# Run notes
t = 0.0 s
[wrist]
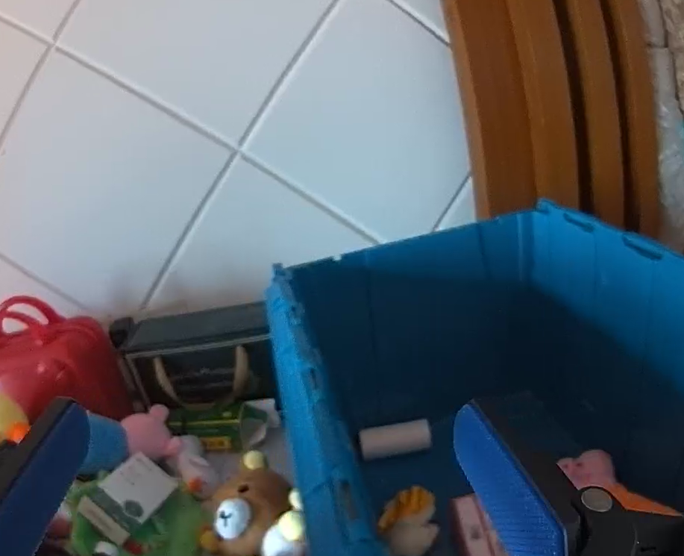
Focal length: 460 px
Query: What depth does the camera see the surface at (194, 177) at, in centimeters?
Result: 80.0
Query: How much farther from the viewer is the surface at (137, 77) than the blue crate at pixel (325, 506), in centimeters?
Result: 49.6
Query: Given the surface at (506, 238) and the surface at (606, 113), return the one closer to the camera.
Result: surface at (506, 238)
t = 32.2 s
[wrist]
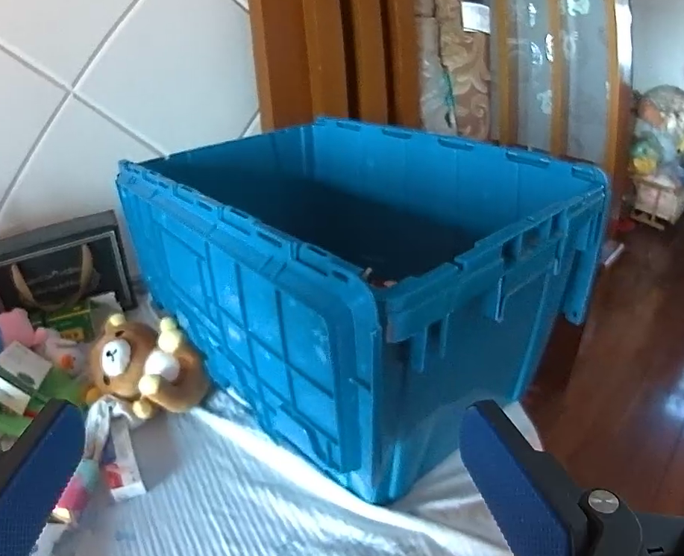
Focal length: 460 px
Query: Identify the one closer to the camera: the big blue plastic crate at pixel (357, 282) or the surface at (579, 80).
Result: big blue plastic crate at pixel (357, 282)
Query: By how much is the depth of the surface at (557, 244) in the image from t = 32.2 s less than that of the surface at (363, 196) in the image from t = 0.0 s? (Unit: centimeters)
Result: 46.9
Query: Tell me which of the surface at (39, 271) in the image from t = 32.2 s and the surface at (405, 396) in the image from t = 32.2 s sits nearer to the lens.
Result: surface at (405, 396) in the image from t = 32.2 s
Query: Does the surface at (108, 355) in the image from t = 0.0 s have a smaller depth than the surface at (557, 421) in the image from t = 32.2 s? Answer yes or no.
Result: Yes.
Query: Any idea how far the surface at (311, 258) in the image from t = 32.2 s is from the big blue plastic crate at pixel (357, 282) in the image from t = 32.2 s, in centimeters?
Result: 5.2
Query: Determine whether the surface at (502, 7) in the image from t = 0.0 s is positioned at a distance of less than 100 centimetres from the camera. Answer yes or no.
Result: Yes.
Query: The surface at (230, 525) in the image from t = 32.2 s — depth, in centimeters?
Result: 43.1
